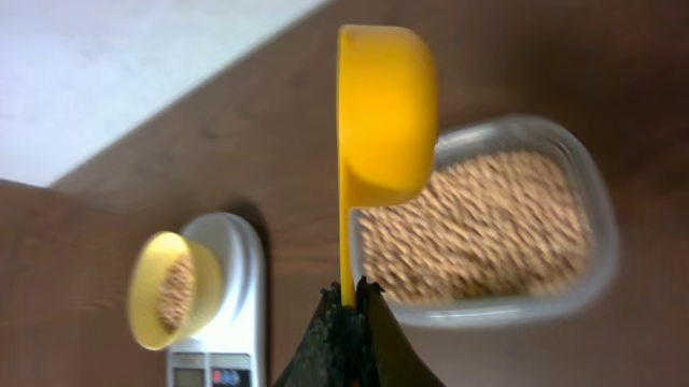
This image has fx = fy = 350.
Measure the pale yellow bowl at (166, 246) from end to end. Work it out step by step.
Physical size ≈ 11.5 cm
Endpoints: (155, 350), (192, 241)
Size in the image = √((192 - 155)² + (350 - 241)²) = 115 px
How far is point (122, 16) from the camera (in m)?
0.460
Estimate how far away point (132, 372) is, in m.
0.498
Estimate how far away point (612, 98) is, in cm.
25.1
